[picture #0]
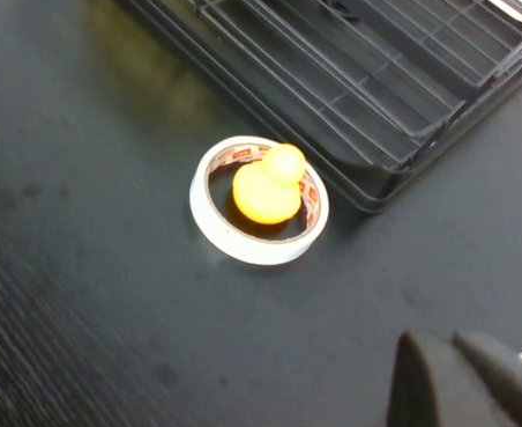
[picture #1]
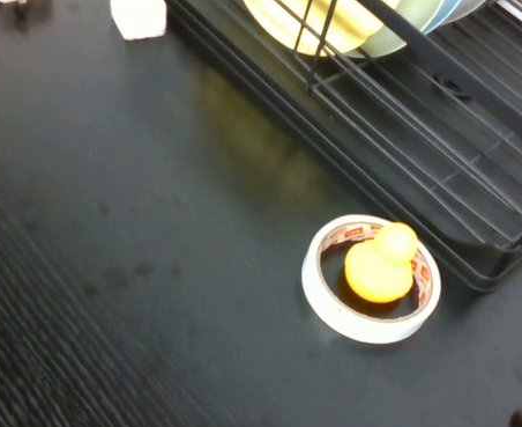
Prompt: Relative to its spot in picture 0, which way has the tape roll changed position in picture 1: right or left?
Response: Right

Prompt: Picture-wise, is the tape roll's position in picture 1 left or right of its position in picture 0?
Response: Right

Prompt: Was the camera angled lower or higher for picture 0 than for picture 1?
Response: Lower

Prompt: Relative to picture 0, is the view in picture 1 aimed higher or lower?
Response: Higher

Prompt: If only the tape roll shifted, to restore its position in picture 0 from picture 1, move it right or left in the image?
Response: Left

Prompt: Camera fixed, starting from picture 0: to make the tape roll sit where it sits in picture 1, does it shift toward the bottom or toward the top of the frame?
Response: Toward the bottom

